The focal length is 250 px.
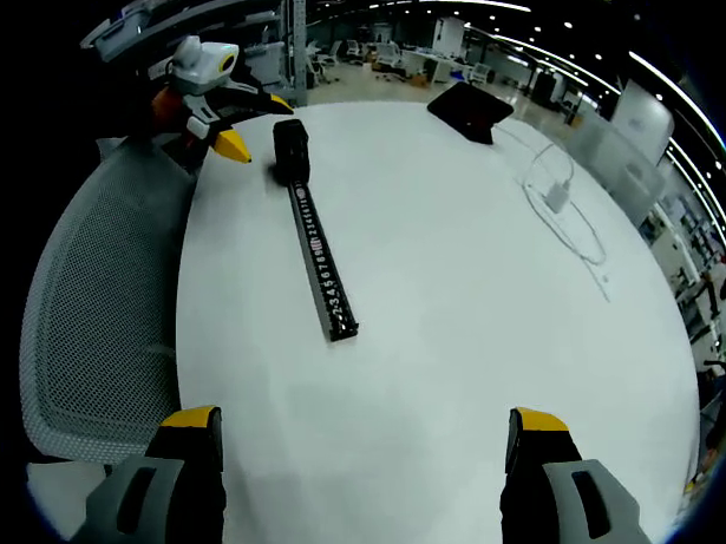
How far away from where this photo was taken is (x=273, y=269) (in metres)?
0.247

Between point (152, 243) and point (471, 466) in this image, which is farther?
point (152, 243)

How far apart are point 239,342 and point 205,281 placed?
0.283 feet

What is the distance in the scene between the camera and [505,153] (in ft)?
1.472

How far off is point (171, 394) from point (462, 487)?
281 mm

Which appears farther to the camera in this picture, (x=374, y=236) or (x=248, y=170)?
(x=248, y=170)

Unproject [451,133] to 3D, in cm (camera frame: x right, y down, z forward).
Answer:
(19.2, -30.6, 46.4)

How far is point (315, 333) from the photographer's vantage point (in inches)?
8.38

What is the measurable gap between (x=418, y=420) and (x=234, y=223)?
29.7 centimetres

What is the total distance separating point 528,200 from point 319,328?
400 millimetres

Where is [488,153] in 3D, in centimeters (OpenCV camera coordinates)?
(25.8, -25.0, 43.3)

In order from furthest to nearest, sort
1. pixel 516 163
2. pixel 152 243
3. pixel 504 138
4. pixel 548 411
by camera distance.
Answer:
pixel 504 138 > pixel 516 163 > pixel 152 243 > pixel 548 411

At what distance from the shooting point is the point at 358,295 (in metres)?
0.237

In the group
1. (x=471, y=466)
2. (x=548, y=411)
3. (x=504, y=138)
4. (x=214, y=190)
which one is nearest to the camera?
(x=471, y=466)

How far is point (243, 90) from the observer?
0.239 m

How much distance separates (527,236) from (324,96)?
3094 mm

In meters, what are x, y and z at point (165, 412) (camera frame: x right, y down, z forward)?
(-0.186, 0.128, 0.151)

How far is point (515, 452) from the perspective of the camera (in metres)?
0.066

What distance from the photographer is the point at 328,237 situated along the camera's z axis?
27.4 centimetres

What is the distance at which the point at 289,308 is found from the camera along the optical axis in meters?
0.225

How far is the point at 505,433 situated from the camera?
16.6cm

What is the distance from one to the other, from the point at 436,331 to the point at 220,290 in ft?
0.721

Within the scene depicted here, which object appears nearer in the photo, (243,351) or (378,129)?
(243,351)
